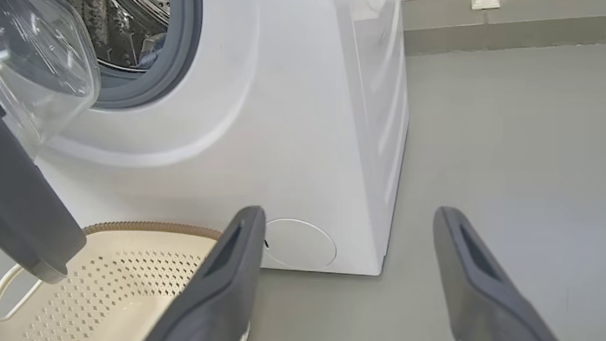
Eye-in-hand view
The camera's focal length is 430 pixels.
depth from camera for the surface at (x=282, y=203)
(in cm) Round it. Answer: 51
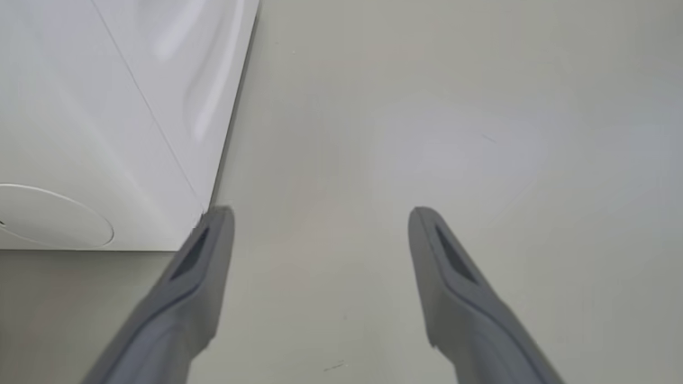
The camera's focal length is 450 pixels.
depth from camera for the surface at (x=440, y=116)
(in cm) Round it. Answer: 47
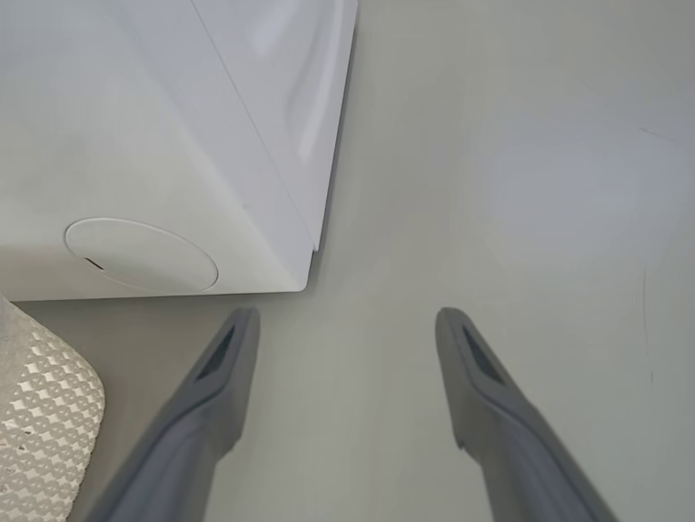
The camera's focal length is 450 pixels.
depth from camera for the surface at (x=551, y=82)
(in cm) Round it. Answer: 42
